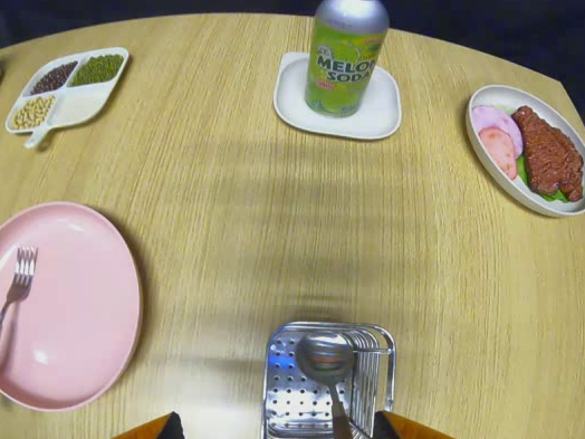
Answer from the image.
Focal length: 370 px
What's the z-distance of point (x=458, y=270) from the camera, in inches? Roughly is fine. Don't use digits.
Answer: twelve inches
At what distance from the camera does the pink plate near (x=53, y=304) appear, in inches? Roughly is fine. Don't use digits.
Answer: eleven inches
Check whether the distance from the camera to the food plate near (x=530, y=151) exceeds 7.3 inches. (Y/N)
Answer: Y
